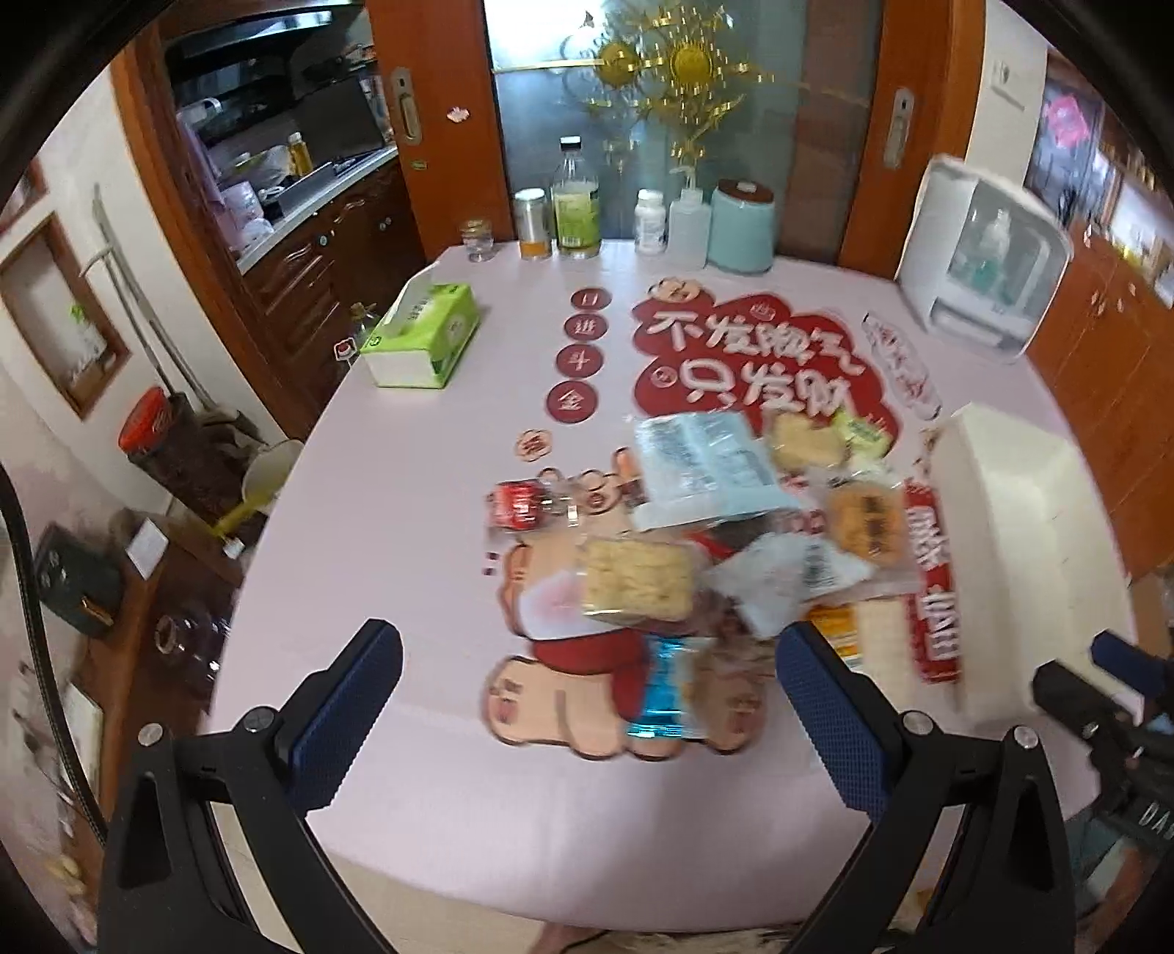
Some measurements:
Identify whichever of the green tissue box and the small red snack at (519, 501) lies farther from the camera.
The green tissue box.

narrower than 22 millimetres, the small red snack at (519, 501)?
Nope.

